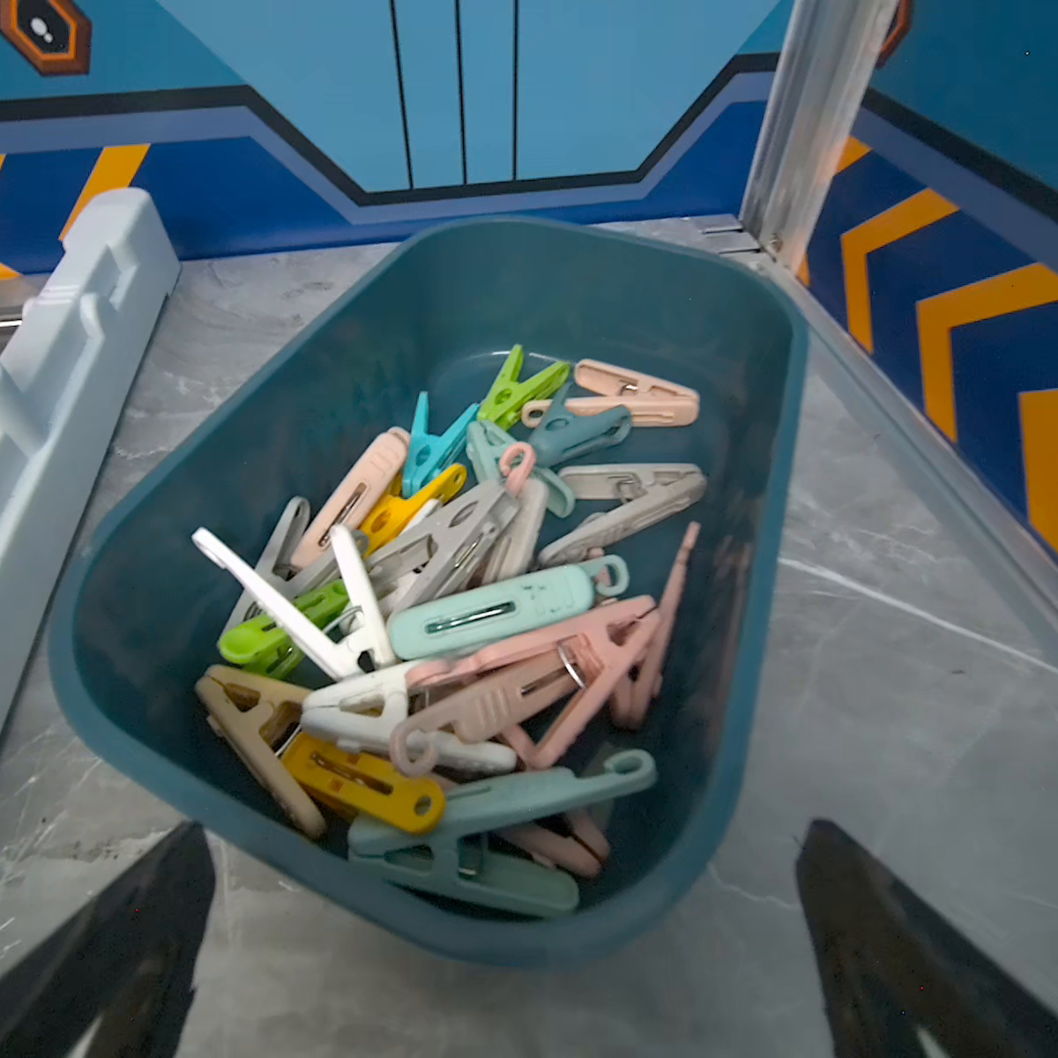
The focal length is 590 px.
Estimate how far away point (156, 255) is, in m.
0.344
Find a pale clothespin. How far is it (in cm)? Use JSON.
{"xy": [654, 490], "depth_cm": 23.3}
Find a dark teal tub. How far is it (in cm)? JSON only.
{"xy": [478, 288], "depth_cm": 28.7}
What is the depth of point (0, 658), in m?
0.192
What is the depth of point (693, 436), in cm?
26.6
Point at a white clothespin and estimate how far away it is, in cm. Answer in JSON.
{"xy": [366, 626], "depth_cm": 18.2}
